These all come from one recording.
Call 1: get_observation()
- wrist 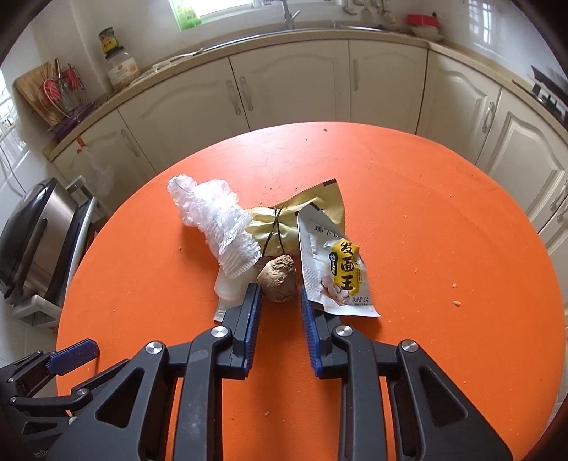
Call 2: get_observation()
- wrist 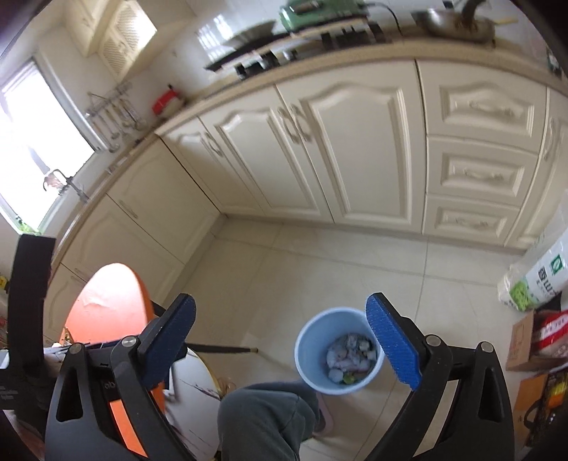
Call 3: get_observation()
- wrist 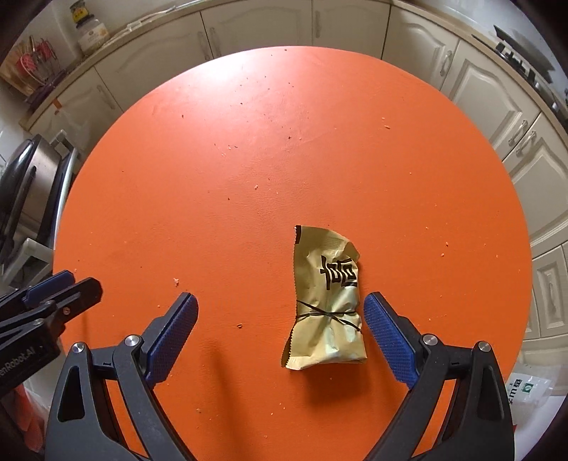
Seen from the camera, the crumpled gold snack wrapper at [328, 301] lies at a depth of 103 mm.
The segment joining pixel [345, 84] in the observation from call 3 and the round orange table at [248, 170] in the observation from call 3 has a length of 158 mm.
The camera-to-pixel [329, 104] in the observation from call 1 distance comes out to 726 mm.
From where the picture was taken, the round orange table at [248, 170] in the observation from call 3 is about 161 mm away.
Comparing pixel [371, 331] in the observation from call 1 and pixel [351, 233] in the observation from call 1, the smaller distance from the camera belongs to pixel [371, 331] in the observation from call 1.
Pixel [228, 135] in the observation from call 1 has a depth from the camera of 761 mm.
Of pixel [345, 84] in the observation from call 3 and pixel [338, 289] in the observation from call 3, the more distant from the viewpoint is pixel [345, 84] in the observation from call 3.
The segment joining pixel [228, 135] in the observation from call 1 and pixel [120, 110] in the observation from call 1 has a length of 438 mm.
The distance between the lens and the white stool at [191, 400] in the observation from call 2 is 344 mm.
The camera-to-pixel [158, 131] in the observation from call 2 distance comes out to 917 mm.
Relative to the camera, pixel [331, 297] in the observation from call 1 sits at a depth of 97 mm.
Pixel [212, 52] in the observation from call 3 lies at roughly 583 mm from the camera.
